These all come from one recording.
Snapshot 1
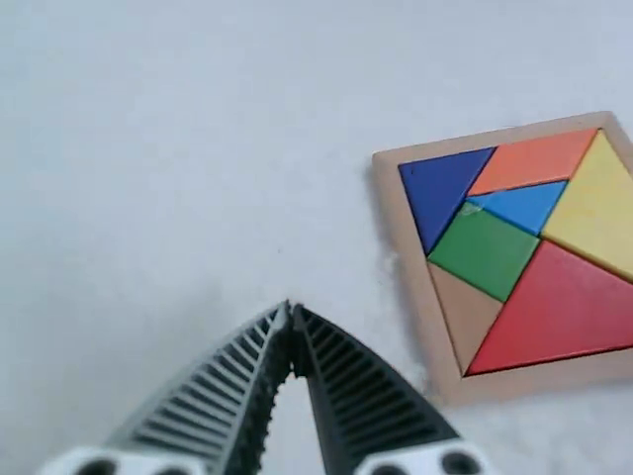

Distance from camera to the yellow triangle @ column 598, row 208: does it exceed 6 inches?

Yes.

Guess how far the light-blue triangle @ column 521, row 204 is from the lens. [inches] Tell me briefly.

8 inches or so.

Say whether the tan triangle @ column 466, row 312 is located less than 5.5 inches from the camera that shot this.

No.

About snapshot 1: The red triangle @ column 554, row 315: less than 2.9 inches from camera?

No.

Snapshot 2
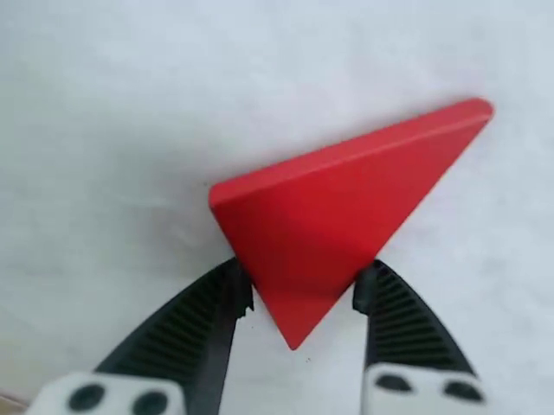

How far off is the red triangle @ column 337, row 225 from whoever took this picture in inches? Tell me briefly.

Looks like 4 inches.

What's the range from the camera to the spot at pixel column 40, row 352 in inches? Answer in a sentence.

The spot at pixel column 40, row 352 sits about 6 inches away.

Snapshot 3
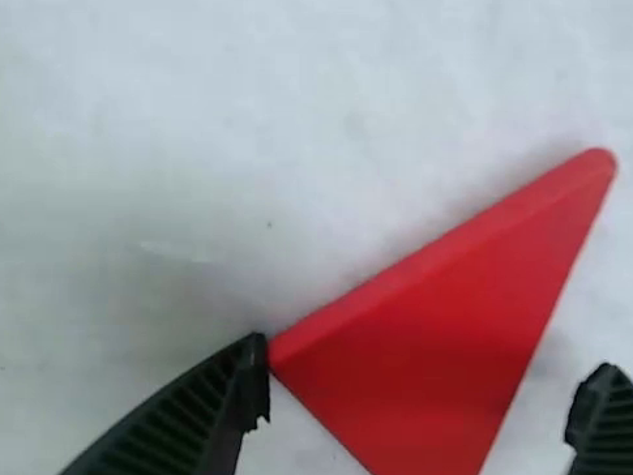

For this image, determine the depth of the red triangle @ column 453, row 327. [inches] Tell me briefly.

Looks like 5 inches.

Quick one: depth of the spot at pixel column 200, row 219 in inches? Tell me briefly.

Roughly 4 inches from the viewpoint.

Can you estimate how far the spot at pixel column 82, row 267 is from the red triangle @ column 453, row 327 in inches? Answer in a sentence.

I get 3 inches.

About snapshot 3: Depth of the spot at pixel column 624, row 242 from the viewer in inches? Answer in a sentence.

I'd say 4 inches.

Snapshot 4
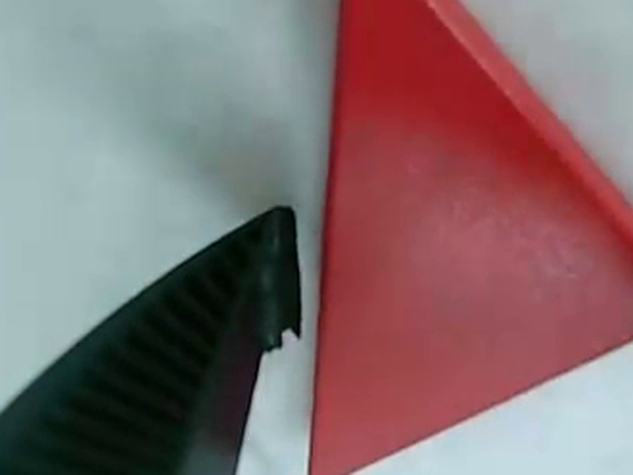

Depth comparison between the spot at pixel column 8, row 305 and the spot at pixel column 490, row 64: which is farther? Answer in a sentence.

The spot at pixel column 8, row 305 is deeper.

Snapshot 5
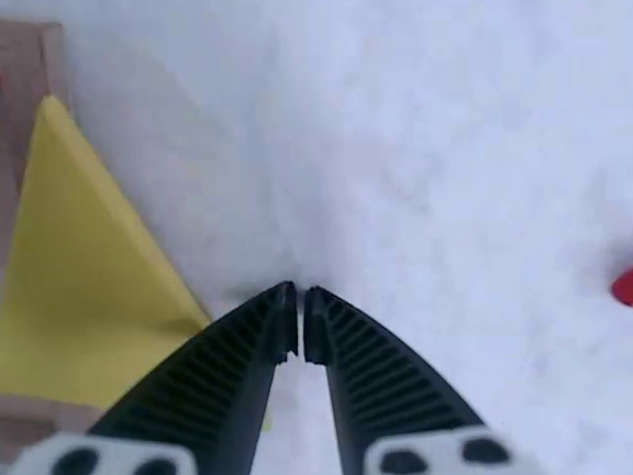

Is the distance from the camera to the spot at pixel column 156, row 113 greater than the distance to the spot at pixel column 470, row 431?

Yes.

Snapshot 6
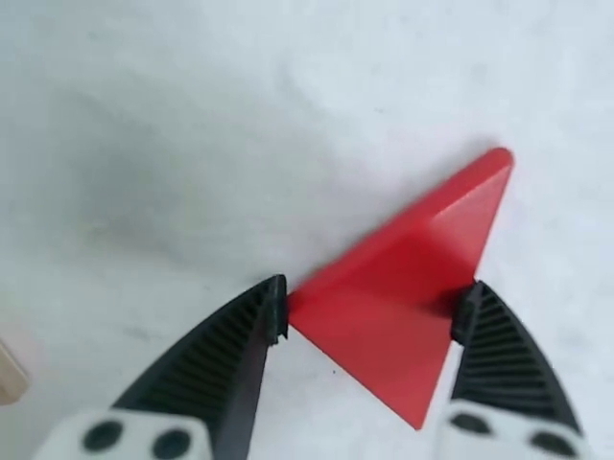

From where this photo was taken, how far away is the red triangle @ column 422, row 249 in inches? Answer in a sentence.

The depth is 4 inches.

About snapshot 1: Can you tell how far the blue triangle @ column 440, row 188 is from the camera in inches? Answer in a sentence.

The depth is 8 inches.

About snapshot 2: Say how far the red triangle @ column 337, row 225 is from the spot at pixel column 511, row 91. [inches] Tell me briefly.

Close to 2 inches.

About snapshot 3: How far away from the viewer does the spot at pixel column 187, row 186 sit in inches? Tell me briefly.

Approximately 4 inches.

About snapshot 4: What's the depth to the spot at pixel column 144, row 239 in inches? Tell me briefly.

Maybe 5 inches.

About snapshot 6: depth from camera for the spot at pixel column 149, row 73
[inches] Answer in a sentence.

The depth is 4 inches.

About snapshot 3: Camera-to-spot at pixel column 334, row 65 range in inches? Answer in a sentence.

I'd estimate 4 inches.

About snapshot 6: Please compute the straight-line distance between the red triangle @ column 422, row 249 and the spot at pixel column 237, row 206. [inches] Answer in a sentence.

They're about 2 inches apart.

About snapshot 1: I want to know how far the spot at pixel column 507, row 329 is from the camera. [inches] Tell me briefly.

7 inches.

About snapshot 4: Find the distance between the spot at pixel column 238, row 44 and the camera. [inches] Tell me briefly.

Somewhere near 4 inches.

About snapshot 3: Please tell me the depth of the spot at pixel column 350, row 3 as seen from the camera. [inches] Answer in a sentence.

The depth is 4 inches.

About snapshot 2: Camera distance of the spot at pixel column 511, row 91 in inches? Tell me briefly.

Roughly 4 inches.

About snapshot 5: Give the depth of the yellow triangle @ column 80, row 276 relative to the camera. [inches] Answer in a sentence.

I'd estimate 5 inches.

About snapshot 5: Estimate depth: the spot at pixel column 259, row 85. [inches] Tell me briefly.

Somewhere near 4 inches.

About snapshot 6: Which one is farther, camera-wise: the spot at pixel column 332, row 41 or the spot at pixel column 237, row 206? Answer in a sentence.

The spot at pixel column 237, row 206 is further.

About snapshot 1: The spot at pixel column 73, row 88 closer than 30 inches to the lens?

Yes.

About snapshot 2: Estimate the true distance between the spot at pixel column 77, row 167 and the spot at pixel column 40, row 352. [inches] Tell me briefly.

Around 4 inches.

